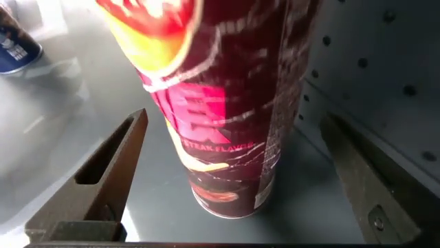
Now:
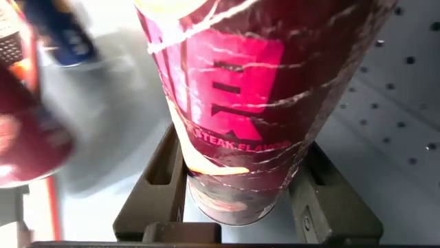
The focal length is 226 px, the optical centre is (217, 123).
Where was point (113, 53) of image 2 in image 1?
[63, 56]
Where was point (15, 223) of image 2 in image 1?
out of view
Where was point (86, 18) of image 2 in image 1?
[41, 17]
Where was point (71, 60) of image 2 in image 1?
[10, 65]
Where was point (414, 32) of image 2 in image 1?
[362, 26]
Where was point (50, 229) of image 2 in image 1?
out of view
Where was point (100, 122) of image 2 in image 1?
[32, 137]
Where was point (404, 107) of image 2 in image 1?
[362, 121]
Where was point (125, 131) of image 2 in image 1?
[57, 148]
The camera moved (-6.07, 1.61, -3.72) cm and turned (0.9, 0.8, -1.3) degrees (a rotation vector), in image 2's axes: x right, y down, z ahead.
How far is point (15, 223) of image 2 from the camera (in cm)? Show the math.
Match in image 1: out of view, so can't triangulate
Estimated depth: about 35.6 cm
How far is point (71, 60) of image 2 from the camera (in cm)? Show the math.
Match in image 1: (10, 65)
Lens distortion: small
Without the rotation = (10, 65) rotated by (-0.9, -0.8, 1.3) degrees = (6, 63)
Disparity in x = 6 - 71 = -65 px
Pixels from centre = 6 - 217 = -211 px
Depth = (focal length * move right - pixels from centre * move ahead) / disparity = (226 * (-6.07) - (-211) * (-3.72)) / (-65) = (-1371.82 - 784.92) / (-65) = -2156.74 / (-65) = 33.2 cm
